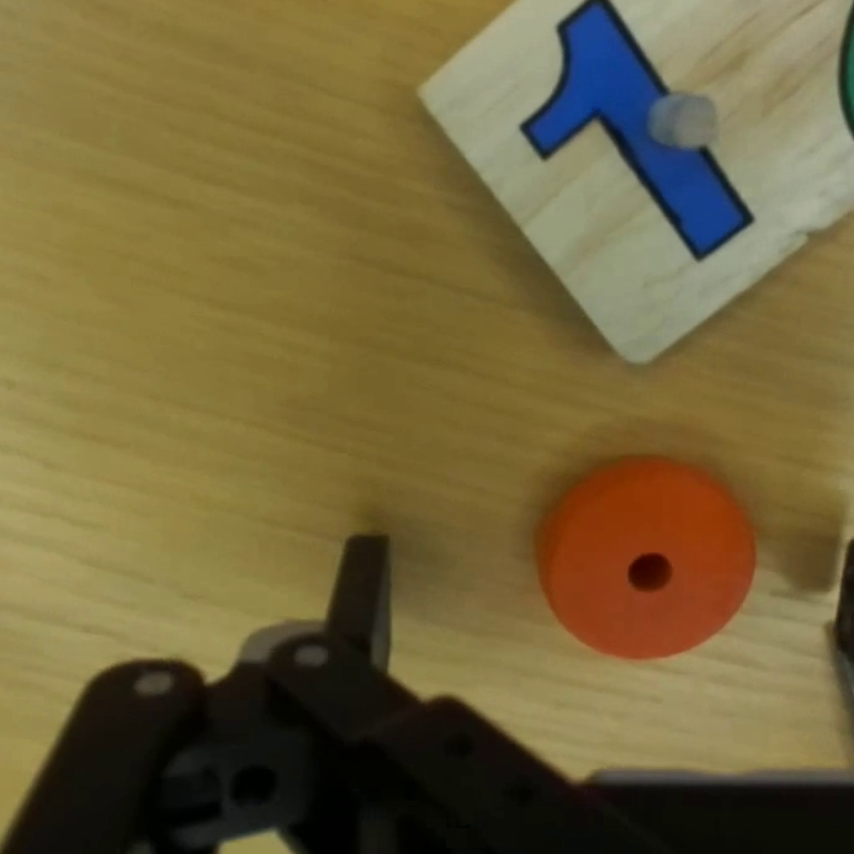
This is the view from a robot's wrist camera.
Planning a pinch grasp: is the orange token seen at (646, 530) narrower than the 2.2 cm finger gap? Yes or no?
no
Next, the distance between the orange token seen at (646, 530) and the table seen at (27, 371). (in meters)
0.107 m or so.
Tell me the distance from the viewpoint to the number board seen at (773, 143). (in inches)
Close to 5.1 in.
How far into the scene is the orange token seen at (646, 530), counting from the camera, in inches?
Close to 6.0 in.
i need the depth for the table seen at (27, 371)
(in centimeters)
It's about 15.0 cm away.
